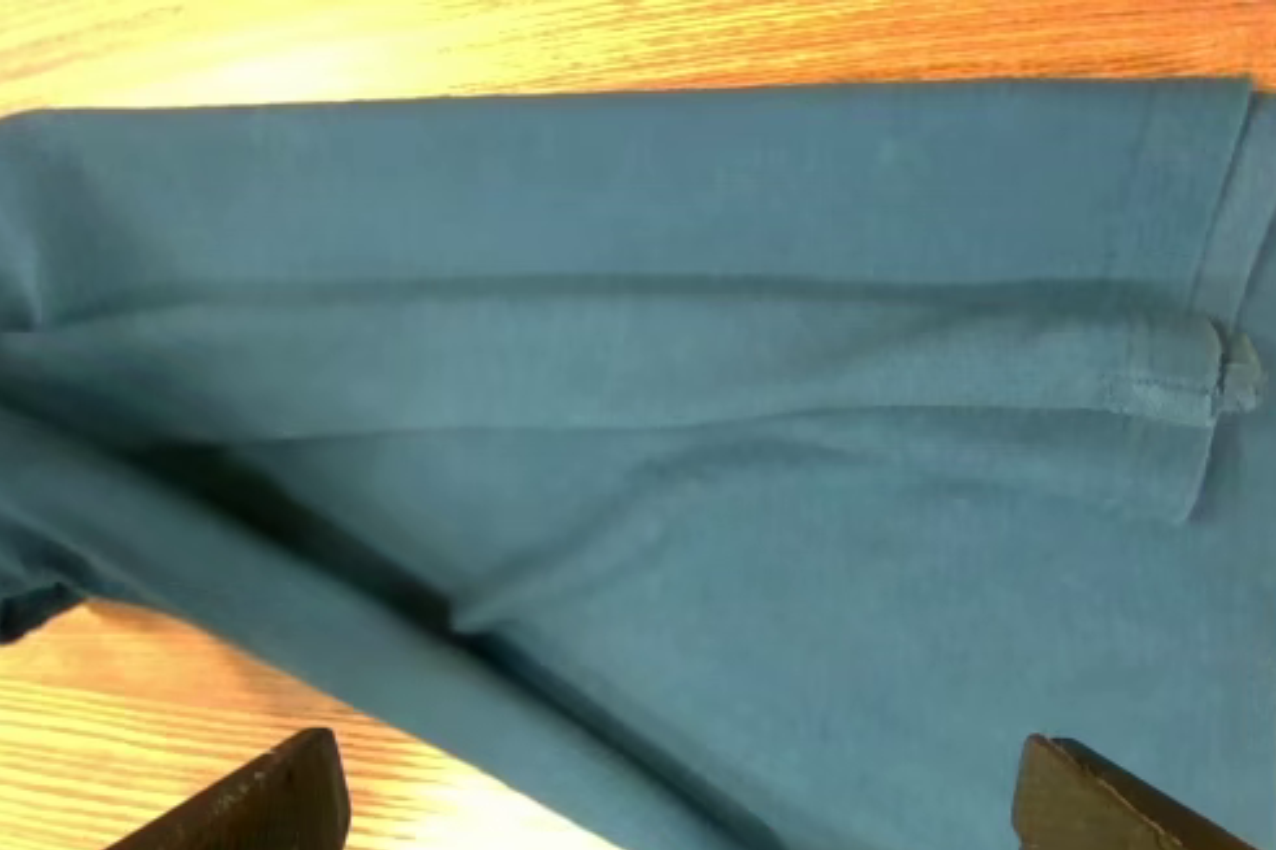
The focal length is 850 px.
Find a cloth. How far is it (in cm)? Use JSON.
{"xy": [692, 430], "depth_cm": 29.3}
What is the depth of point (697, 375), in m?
0.290
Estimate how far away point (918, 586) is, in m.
0.278
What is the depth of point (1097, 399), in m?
0.237
